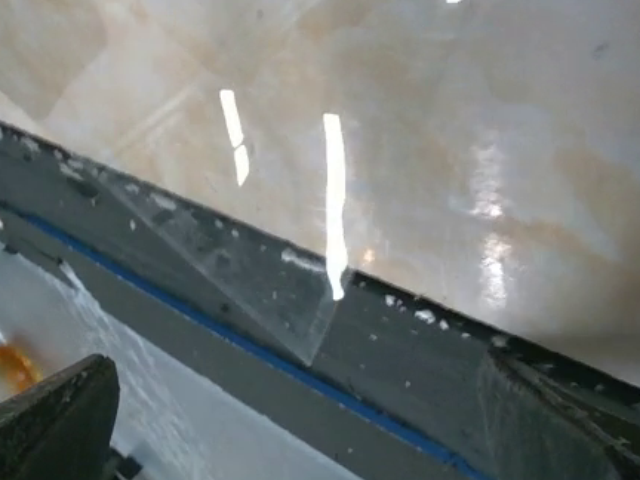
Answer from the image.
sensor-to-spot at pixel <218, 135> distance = 17.0 cm
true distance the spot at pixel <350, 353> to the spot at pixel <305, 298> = 2.2 cm
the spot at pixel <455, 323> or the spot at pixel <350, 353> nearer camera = the spot at pixel <455, 323>
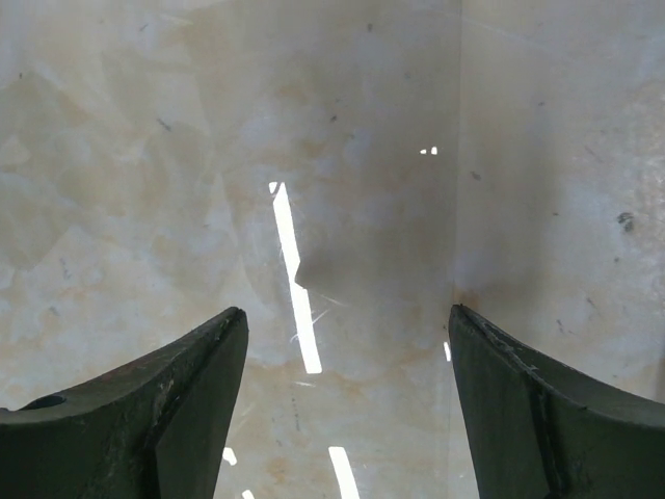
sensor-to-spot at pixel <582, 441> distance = 6.1 cm
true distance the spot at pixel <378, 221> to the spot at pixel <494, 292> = 4.4 cm
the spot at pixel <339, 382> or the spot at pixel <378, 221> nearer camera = the spot at pixel <378, 221>
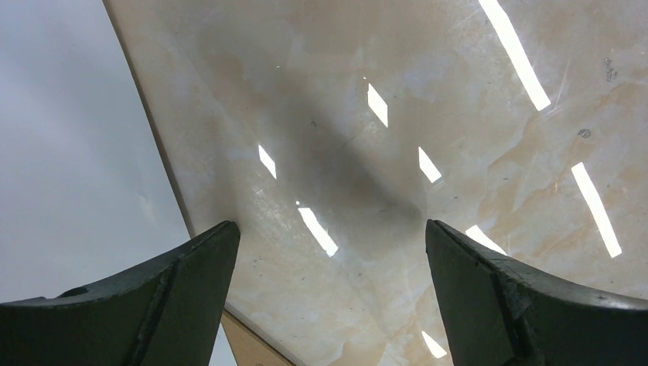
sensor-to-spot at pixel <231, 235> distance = 14.1 cm
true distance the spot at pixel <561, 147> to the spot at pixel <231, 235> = 14.7 cm
